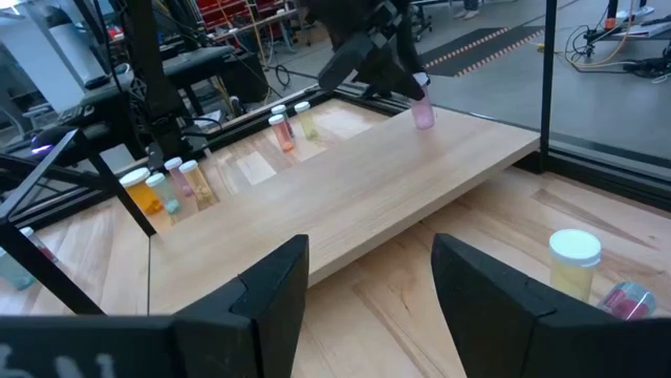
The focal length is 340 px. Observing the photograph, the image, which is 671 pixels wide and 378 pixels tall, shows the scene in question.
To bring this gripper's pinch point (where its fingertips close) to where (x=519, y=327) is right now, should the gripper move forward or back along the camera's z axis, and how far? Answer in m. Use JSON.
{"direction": "back", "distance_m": 0.049}

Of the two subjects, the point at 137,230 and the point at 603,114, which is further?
the point at 603,114

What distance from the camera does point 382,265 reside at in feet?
1.050

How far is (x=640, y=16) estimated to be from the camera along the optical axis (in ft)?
9.233

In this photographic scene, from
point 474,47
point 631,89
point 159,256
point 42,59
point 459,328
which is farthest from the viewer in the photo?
point 474,47

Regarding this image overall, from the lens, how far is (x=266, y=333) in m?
0.067

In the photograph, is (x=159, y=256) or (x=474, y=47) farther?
(x=474, y=47)

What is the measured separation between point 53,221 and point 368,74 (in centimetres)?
66.9

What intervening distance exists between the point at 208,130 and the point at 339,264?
57.8 cm

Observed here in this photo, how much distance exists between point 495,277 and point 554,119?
245.0 centimetres

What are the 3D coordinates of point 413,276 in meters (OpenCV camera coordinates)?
(0.062, 0.076, 0.298)

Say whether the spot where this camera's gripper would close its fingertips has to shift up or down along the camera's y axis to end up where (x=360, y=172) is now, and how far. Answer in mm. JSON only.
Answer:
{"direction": "up", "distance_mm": 38}

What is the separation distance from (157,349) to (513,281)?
0.217 feet

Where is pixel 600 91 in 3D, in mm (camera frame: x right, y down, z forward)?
(1705, -648, 2229)

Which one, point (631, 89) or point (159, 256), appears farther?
point (631, 89)

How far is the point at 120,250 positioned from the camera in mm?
482

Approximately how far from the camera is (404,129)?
44.3cm

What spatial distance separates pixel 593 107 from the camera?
2.092 m

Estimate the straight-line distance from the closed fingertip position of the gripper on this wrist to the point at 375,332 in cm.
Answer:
18.0

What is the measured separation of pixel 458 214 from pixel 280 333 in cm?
30.3

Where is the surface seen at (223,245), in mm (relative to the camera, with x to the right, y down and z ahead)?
(-118, 55, 338)

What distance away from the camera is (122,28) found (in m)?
0.527

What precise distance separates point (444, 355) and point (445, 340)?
0.037 ft

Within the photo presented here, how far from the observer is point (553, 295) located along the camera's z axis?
0.216 ft

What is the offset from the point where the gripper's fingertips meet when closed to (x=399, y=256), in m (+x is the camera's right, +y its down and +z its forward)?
(0.044, 0.044, 0.212)

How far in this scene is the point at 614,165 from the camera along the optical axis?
31.8 centimetres

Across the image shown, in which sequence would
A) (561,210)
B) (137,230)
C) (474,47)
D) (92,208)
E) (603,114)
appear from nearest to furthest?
(561,210), (137,230), (92,208), (603,114), (474,47)
